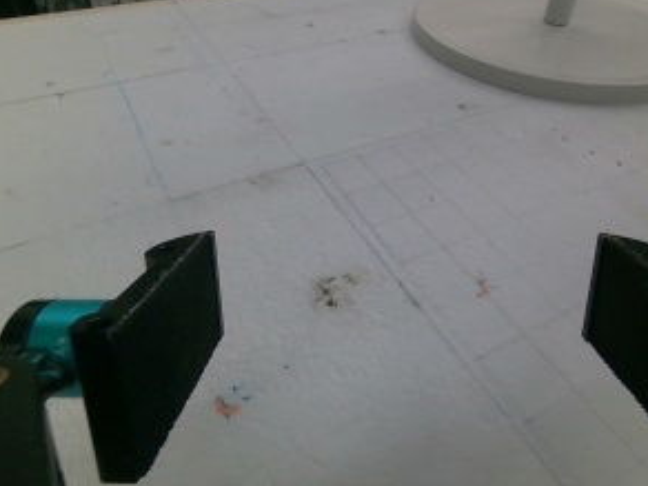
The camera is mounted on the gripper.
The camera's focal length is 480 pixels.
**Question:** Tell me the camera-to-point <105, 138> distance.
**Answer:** 255 mm.

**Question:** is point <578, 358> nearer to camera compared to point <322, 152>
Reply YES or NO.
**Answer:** YES.

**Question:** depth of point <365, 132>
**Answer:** 258 mm.

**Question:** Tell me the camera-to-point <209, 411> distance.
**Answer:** 146 mm.

